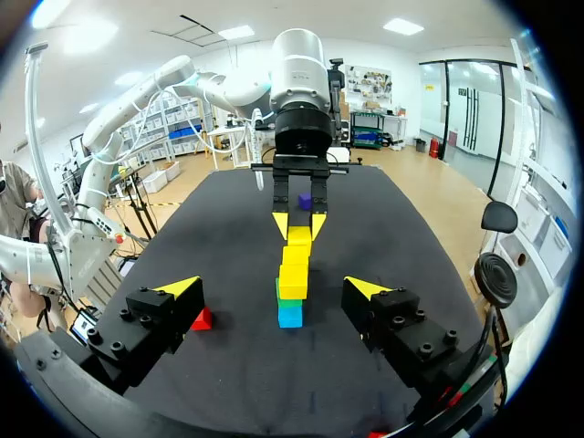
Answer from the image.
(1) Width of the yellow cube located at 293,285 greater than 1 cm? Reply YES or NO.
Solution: YES.
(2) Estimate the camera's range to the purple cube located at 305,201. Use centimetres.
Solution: 45.3 cm.
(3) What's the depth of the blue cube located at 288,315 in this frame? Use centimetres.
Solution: 22.0 cm.
